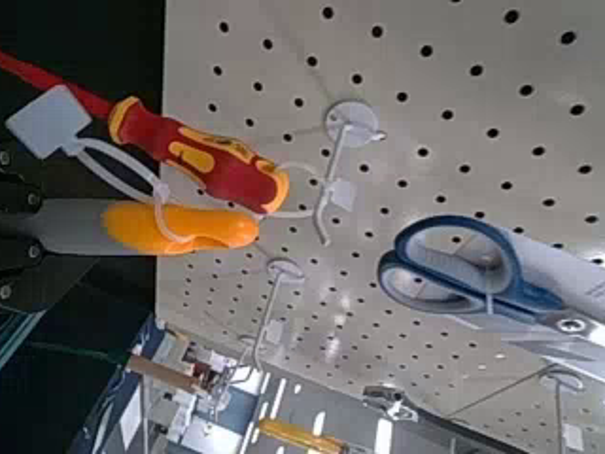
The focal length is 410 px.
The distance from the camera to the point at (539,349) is 247 mm.
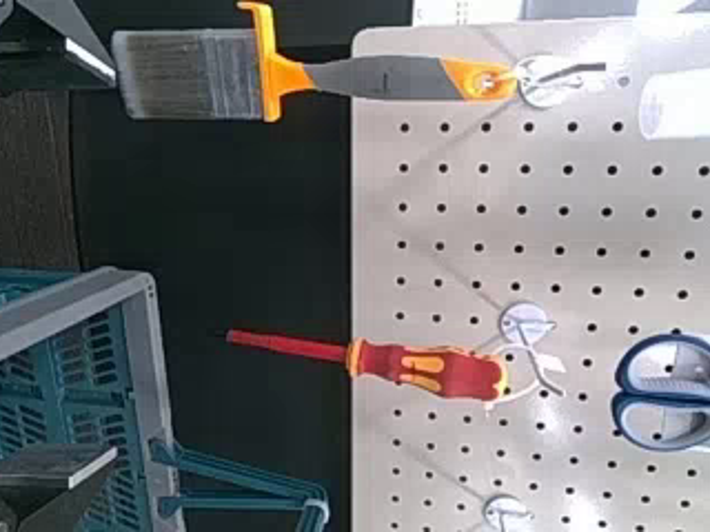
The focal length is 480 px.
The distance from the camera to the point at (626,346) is 362 mm.
